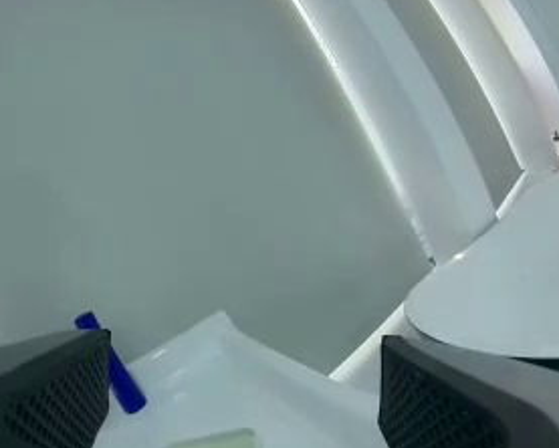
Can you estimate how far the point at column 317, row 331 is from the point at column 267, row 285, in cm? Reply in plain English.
The point at column 267, row 285 and the point at column 317, row 331 are 21.4 cm apart.
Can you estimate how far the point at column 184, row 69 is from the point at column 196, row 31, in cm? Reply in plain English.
The point at column 196, row 31 and the point at column 184, row 69 are 16.1 cm apart.
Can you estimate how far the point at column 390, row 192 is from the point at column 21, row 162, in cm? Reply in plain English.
The point at column 21, row 162 and the point at column 390, row 192 are 114.4 cm apart.
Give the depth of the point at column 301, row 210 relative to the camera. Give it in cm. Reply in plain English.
Along the camera's viewing axis, the point at column 301, row 210 is 90.2 cm out.
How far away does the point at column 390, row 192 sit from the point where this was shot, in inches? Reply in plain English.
The range from the camera to the point at column 390, row 192 is 42.9 in.
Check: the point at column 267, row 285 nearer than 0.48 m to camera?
No
